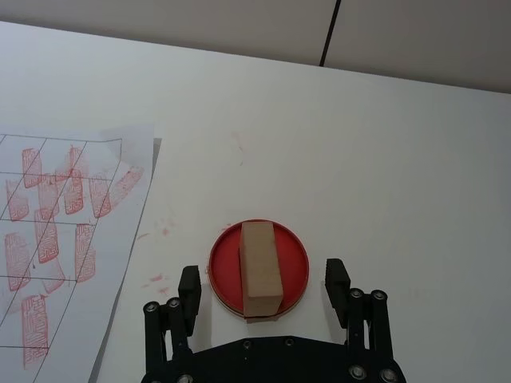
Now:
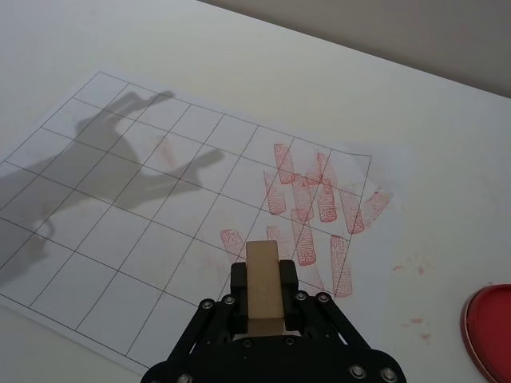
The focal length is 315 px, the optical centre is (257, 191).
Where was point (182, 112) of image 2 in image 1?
out of view
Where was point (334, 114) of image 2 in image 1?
[89, 108]
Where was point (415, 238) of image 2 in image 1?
[163, 205]
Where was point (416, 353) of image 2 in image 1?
hidden
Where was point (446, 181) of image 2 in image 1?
[197, 145]
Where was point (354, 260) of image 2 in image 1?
[99, 242]
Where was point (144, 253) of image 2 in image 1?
out of view
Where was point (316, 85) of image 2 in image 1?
[72, 84]
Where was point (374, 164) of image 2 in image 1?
[126, 147]
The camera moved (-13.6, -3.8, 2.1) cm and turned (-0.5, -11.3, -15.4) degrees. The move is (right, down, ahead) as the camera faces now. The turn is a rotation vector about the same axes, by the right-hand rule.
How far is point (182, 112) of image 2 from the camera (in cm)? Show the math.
Same point in image 1: out of view, so can't triangulate
Depth by eye ≈ 27.3 cm
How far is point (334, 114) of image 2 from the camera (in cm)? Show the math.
Same point in image 1: (89, 108)
Lens distortion: small
Corrected for the turn = (89, 108) rotated by (0.5, 11.3, 15.4) degrees = (187, 80)
Disparity in x = 187 - 334 = -147 px
Pixels from centre = 187 - 257 = -70 px
Depth = (focal length * move right - pixels from centre * move ahead) / disparity = (315 * (-13.6) - (-70) * 2.1) / (-147) = (-4284 - (-147)) / (-147) = -4137 / (-147) = 28.1 cm
